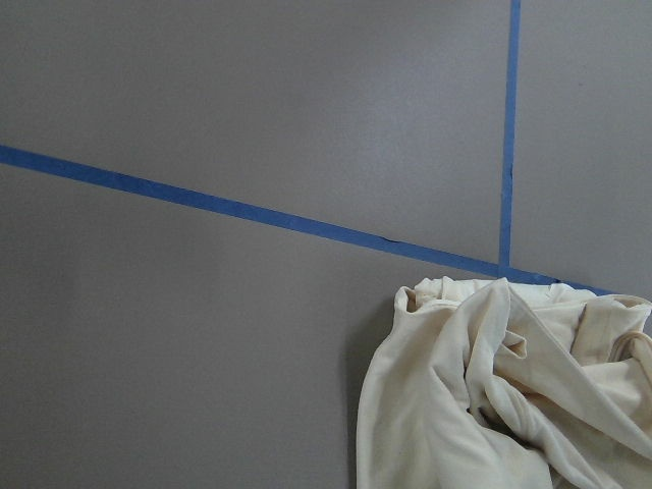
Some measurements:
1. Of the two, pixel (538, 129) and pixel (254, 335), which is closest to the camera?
pixel (254, 335)
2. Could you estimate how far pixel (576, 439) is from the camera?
30.9 centimeters
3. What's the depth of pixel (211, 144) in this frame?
30.1 centimeters
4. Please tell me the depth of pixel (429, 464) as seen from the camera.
29.7 centimeters
